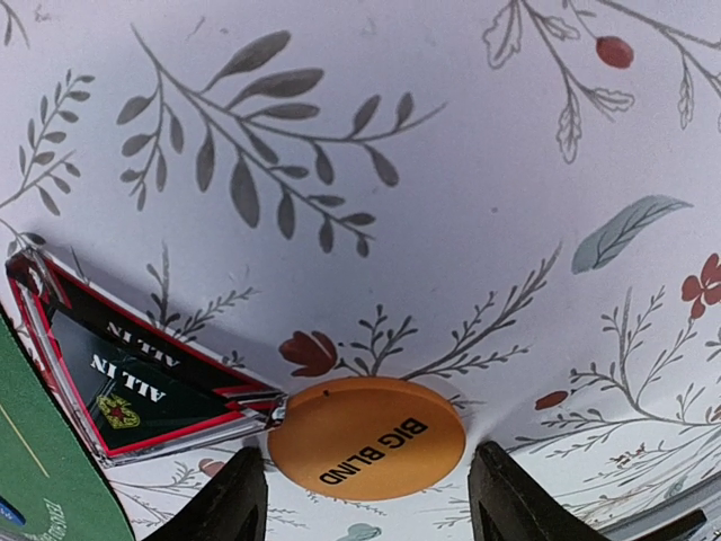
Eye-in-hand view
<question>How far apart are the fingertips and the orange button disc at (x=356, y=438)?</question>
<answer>Approximately 17 mm.</answer>
